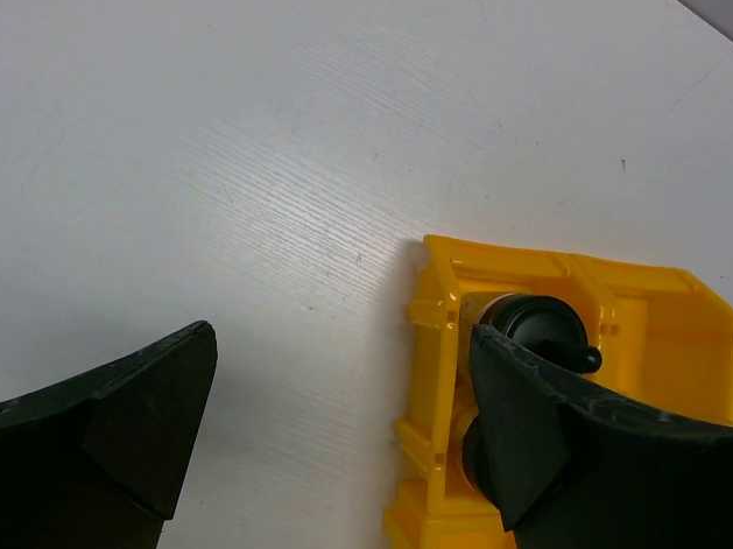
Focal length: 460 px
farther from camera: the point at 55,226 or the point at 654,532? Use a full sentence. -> Of the point at 55,226 and the point at 654,532, the one farther from the camera is the point at 55,226.
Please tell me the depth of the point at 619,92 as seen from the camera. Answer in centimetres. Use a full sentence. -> From the viewpoint of this photo, the point at 619,92 is 41.5 centimeters away.
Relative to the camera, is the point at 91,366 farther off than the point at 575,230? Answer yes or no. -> no
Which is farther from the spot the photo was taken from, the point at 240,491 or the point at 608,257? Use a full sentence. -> Given the point at 240,491 and the point at 608,257, the farther one from the lens is the point at 608,257.
